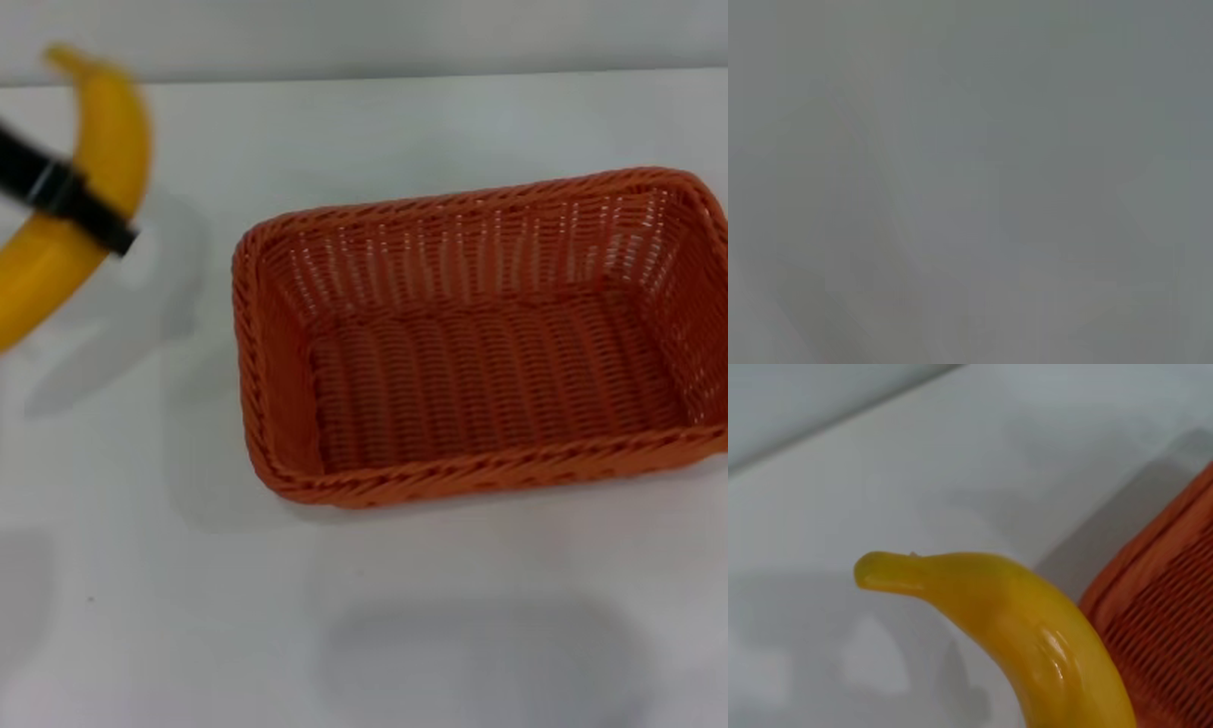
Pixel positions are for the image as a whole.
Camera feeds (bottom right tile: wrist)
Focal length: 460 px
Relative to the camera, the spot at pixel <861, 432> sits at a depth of 16.6 in.
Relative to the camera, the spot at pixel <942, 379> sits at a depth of 18.0 in.
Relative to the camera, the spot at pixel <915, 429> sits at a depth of 17.0 in.
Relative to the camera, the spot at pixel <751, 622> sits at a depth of 13.6 in.
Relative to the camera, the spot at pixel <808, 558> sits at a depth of 14.6 in.
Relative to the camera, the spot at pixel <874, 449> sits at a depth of 16.4 in.
